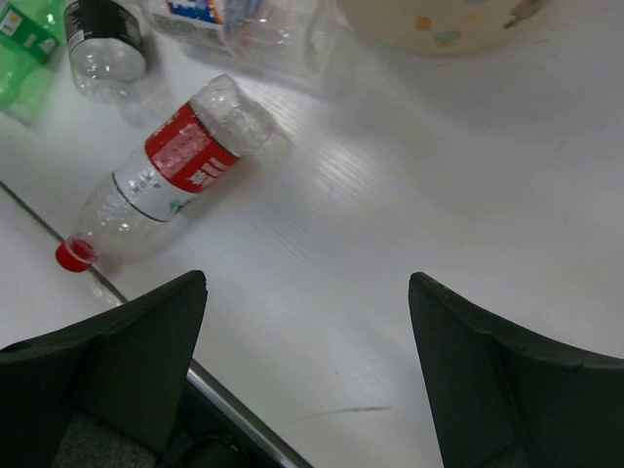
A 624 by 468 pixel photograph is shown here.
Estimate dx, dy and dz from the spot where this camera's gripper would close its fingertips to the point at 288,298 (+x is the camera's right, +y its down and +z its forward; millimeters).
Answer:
(-23, 42, 195)

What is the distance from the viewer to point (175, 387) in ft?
0.39

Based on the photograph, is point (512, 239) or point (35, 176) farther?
point (35, 176)

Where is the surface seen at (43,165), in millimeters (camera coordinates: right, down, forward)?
(-297, -71, 405)

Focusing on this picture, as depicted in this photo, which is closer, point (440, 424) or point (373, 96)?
point (440, 424)

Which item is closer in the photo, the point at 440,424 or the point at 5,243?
the point at 440,424

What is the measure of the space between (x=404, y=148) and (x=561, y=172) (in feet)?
0.40

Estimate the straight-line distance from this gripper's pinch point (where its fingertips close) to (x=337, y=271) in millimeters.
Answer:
187

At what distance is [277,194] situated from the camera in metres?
0.35

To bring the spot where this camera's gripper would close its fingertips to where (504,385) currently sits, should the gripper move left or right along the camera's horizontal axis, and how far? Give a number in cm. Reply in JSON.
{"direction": "right", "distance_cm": 4.1}

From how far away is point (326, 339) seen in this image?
336 millimetres

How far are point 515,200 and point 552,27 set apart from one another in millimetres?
139

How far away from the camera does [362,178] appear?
33.1cm

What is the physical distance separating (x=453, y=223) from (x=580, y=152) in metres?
0.11

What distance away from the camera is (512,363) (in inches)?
2.70

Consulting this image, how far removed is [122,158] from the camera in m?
0.38

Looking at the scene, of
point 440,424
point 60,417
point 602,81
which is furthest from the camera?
point 602,81

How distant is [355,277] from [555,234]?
0.16 metres

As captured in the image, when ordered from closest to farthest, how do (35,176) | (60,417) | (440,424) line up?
1. (60,417)
2. (440,424)
3. (35,176)

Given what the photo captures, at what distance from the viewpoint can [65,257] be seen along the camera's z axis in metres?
0.34

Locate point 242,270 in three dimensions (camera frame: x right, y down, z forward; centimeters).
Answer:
(-7.2, 3.6, 35.4)

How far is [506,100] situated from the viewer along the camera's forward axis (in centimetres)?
30.6

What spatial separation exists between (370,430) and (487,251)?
181 millimetres

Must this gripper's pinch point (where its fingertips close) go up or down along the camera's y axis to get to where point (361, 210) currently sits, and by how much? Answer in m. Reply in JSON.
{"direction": "up", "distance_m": 0.037}

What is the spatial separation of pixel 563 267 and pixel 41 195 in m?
0.50

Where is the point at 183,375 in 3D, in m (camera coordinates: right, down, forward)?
(-0.045, 0.048, 0.125)

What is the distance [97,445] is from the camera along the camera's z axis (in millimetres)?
78
